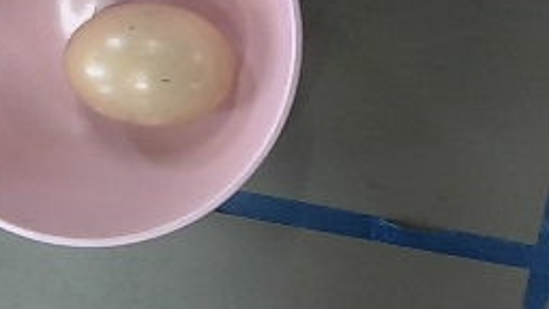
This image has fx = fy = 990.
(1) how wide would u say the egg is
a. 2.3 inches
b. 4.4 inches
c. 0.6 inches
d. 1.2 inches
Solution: a
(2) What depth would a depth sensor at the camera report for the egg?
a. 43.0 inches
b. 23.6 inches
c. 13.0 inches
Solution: c
